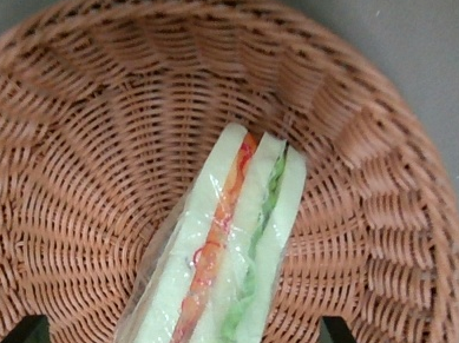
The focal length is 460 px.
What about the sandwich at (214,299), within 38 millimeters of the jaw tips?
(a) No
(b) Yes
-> (b)
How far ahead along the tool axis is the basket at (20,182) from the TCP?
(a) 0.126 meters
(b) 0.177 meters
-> (a)
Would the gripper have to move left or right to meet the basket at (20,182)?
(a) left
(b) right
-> (a)
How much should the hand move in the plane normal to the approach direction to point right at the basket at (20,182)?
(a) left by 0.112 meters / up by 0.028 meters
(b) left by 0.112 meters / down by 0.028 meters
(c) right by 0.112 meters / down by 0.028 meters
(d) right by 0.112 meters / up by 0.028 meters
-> (a)
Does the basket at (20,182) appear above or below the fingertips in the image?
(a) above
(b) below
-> (a)
